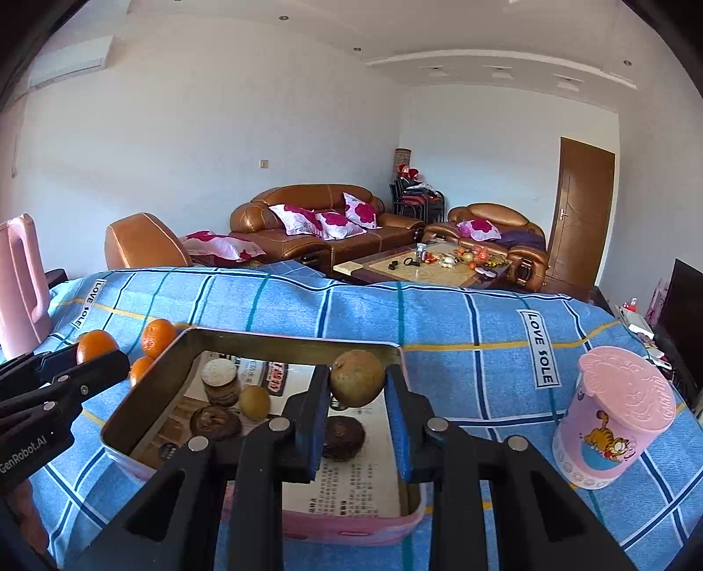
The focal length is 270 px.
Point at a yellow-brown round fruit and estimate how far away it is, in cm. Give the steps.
Pixel: (357, 377)
Endpoints: (357, 349), (357, 407)
Size in the image = 407 - 349 = 58 px
True size ≈ 2.5 cm
Distance = focal length * true size / size in the image = 270 * 2.5 / 58 = 11.6 cm
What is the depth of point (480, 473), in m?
0.06
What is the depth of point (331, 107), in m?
2.73
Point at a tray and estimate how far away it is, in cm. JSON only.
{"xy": [145, 403], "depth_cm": 15.3}
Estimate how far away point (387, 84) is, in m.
3.27
